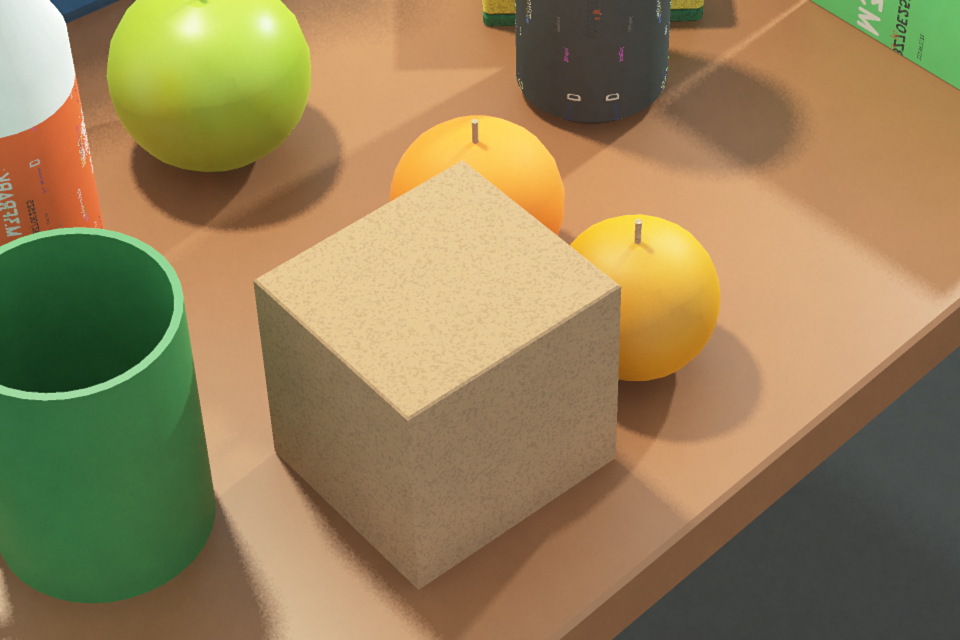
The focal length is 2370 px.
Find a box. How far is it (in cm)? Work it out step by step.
Position in the image: (441, 369)
Edges: (351, 224), (541, 507)
Size in the image = √((541 - 351)² + (507 - 224)²) = 341 px
Actual size ≈ 12.2 cm
Depth = focal length × actual size / size in the image = 2370 × 12.2 / 341 = 84.8 cm
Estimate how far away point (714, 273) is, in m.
0.868
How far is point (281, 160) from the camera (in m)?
0.976
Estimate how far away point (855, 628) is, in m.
1.856
